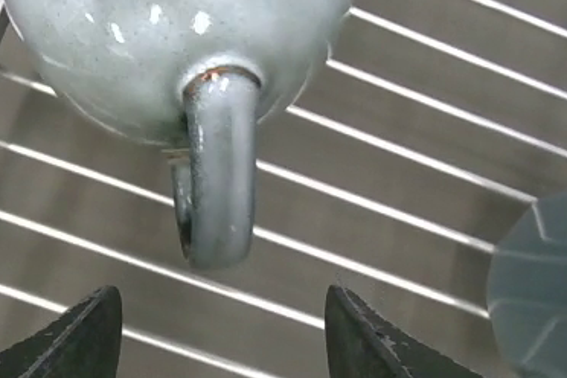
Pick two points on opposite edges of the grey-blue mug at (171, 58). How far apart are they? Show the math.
Real size ≈ 7.3 cm
Endpoints: (34, 58), (326, 58)
Apparent size = 326 - 34 = 292 px
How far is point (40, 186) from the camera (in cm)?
24.9
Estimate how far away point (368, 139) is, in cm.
26.6
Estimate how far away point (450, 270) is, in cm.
26.5
